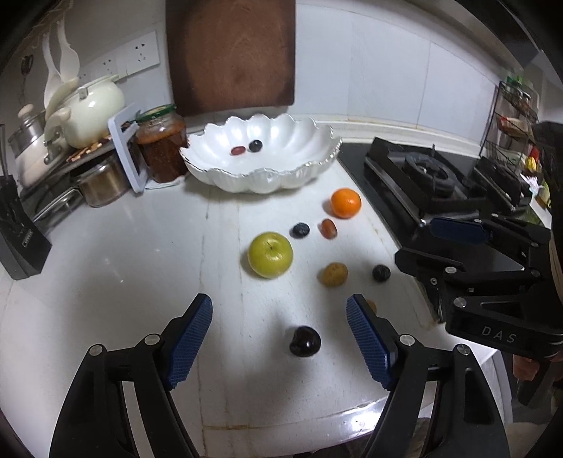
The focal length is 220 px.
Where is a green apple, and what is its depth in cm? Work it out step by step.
Pixel: (270, 252)
Edge pixels: (261, 233), (279, 275)
Size in the image = √((279 - 261)² + (275 - 233)²) = 46 px
Real size ≈ 4.6 cm
Depth = focal length · real size / size in the image = 220 · 4.6 / 46 = 22.0 cm
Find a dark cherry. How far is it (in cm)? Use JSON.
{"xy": [305, 344], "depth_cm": 16.8}
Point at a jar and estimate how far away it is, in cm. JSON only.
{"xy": [161, 134], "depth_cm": 30.8}
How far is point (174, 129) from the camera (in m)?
0.322
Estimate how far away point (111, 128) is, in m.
0.238
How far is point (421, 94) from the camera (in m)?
0.431
